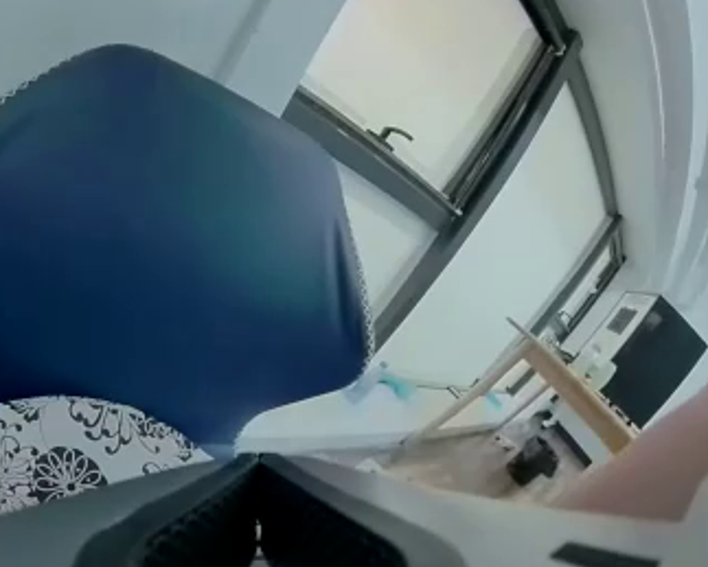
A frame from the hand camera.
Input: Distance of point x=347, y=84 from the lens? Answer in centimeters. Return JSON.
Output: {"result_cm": 81.1}
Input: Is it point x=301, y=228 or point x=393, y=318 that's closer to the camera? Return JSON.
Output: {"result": "point x=301, y=228"}
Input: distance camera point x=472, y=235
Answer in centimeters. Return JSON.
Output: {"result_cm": 138.7}
